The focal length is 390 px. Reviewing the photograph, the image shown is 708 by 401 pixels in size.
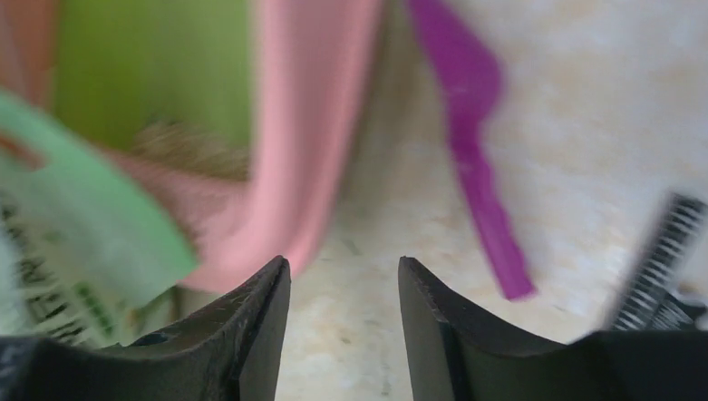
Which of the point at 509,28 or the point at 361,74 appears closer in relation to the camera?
the point at 361,74

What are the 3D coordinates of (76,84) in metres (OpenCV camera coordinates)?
(-0.245, -0.102, 0.347)

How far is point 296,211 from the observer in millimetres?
231

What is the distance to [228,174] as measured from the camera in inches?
13.67

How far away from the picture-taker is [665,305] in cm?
23.2

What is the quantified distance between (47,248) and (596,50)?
35.9cm

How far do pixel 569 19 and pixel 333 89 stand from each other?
0.541 ft

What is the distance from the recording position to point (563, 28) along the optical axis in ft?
0.84

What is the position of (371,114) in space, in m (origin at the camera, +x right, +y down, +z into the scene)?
(0.014, -0.067, 0.308)

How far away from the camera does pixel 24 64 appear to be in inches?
12.06

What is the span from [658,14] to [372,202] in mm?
218

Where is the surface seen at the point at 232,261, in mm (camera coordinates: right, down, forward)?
(-73, 37, 236)

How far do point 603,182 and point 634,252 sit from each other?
0.05m

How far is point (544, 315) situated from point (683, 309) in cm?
7.7

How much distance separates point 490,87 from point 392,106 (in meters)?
0.08

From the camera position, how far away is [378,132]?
1.003 feet

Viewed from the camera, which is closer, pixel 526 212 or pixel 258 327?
pixel 258 327

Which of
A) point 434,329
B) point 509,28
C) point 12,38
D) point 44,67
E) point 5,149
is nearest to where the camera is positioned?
point 434,329

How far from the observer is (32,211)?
22.3 centimetres

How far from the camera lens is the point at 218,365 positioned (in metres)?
0.07

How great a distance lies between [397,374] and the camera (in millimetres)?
305

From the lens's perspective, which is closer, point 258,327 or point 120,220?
point 258,327

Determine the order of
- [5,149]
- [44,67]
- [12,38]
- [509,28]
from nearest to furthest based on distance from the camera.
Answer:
[5,149] → [509,28] → [12,38] → [44,67]
